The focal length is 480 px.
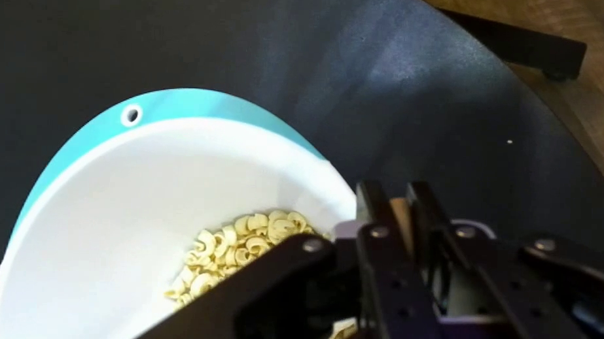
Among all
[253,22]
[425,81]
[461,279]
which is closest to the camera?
[461,279]

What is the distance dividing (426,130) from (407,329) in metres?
0.363

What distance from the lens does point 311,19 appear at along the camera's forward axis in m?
0.469

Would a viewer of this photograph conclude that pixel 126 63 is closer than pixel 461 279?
No

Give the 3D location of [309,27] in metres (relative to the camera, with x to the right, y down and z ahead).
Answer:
(0.007, -0.139, 0.469)

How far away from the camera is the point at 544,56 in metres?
1.075

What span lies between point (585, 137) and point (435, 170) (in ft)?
2.846

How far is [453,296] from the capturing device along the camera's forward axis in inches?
4.69

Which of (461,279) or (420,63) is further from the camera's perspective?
(420,63)

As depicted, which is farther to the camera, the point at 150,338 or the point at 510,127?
the point at 510,127

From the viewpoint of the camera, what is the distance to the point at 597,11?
1.110 meters

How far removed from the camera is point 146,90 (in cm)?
51.1

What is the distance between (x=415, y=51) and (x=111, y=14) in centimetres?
33.3

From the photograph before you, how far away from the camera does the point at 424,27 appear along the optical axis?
0.439 m

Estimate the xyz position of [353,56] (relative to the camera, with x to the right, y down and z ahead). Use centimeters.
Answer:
(4.9, -10.7, 45.4)

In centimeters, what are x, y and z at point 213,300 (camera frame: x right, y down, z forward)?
(-1.8, 2.7, 10.0)

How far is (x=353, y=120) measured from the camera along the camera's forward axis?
0.448 metres

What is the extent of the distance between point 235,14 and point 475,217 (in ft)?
1.005

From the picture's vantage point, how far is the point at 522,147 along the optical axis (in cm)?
40.5

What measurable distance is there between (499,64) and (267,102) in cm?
21.6

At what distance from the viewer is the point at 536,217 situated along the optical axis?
39.6 cm

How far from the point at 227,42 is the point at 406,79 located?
0.186 m

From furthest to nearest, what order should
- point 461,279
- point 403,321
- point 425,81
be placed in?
point 425,81, point 461,279, point 403,321
